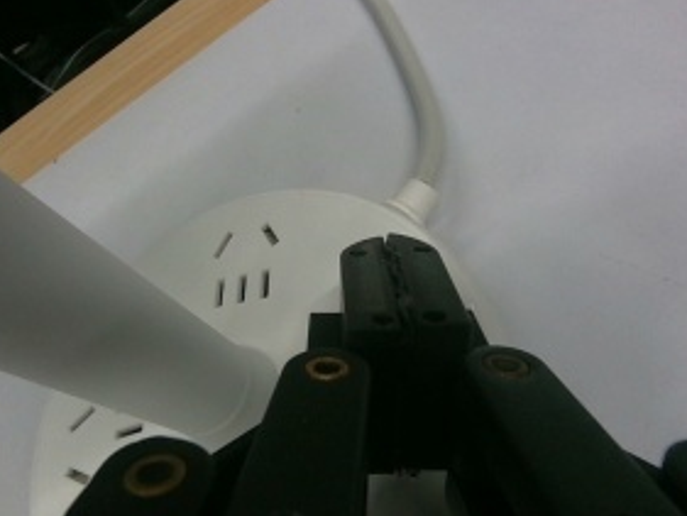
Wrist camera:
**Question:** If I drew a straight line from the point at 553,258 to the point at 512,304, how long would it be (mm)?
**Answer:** around 17 millimeters

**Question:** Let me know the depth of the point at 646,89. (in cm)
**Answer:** around 15.5 centimeters

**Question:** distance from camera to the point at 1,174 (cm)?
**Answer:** around 6.1 centimeters

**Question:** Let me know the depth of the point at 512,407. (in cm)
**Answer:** around 6.5 centimeters

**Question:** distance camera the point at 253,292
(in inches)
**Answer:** around 5.1 inches

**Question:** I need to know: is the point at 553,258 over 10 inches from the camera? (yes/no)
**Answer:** no

